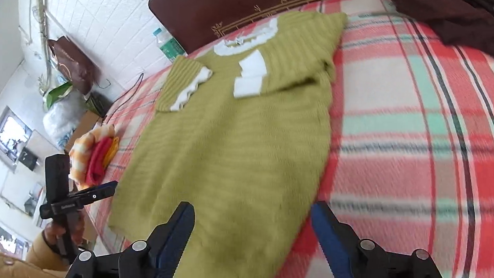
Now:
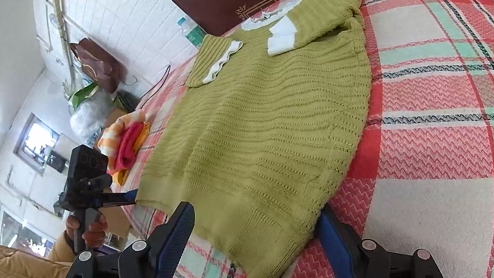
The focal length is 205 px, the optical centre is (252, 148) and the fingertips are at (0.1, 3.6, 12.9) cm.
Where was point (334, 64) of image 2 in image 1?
[295, 126]
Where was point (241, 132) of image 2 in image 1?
[203, 179]
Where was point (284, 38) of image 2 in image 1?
[251, 81]
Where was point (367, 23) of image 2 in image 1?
[339, 74]
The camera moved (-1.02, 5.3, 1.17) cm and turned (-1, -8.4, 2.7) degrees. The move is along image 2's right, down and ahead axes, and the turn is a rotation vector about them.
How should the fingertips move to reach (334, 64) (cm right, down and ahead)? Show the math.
Same point in image 1: (295, 126)
Lens distortion: too large to triangulate
Depth by eye ~ 17.3 cm
Right of the camera ~ 7.8 cm
Down from the camera ~ -8.0 cm
From the fingertips = (right, down, depth) - fingertips = (7.8, -8.0, 17.3) - (0.1, 3.6, 12.9) = (7.7, -11.6, 4.4) cm
If I closed now, would that point be between the fingertips? no
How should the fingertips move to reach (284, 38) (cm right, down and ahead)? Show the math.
Same point in image 1: (251, 81)
Lens distortion: too large to triangulate
Depth by eye ~ 24.2 cm
Right of the camera ~ 4.3 cm
Down from the camera ~ -14.5 cm
From the fingertips = (right, down, depth) - fingertips = (4.3, -14.5, 24.2) - (0.1, 3.6, 12.9) = (4.2, -18.1, 11.3) cm
If I closed now, would that point be between the fingertips? no
